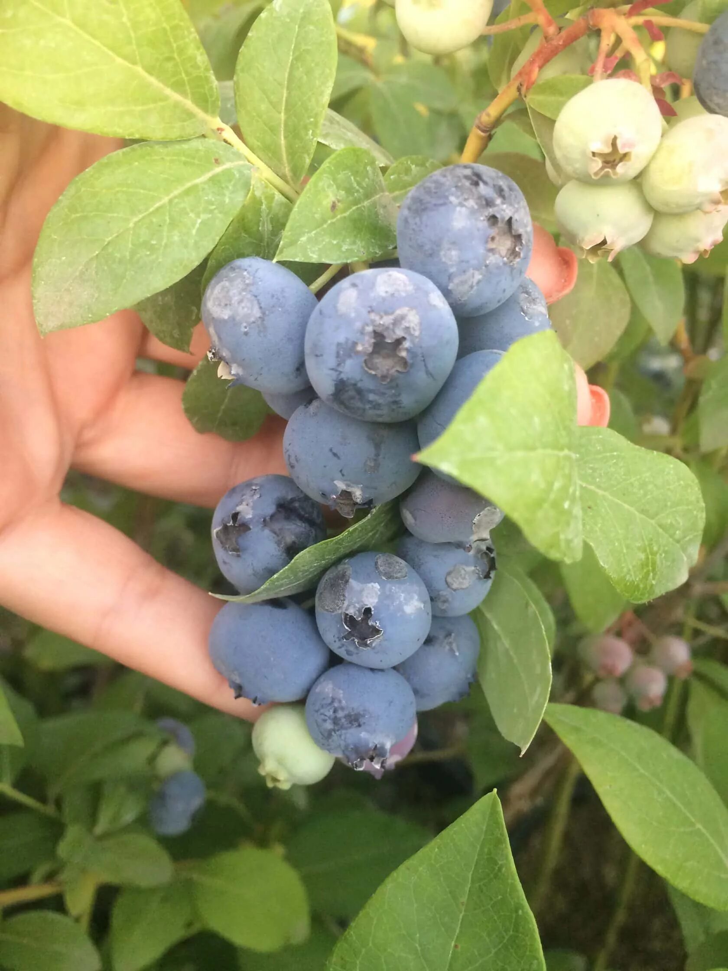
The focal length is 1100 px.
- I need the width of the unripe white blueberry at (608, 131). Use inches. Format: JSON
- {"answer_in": 0.5}
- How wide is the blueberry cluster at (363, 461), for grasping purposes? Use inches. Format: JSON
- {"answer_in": 1.3}
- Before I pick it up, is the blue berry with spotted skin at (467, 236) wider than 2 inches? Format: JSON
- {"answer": false}
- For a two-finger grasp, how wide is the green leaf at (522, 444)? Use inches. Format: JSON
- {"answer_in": 0.8}
